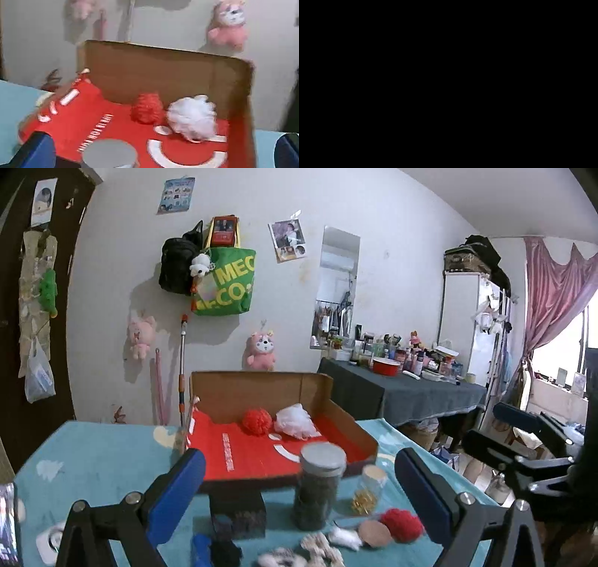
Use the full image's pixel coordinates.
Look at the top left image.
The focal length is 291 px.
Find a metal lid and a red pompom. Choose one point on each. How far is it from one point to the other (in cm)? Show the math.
Metal lid: at (110, 158), depth ≈ 26.9 cm
Red pompom: at (147, 107), depth ≈ 54.9 cm
Difference in the image plane ≈ 2.2 cm
Depth difference = 54.9 − 26.9 = 28.0 cm
Distance = √(difference in the image plane² + depth difference²) = √(2.2² + 28.0²) = 28.1 cm
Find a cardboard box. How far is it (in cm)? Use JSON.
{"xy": [241, 94], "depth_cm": 57.7}
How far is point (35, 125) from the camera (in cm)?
44.7
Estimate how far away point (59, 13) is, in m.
1.59
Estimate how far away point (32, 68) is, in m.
1.74
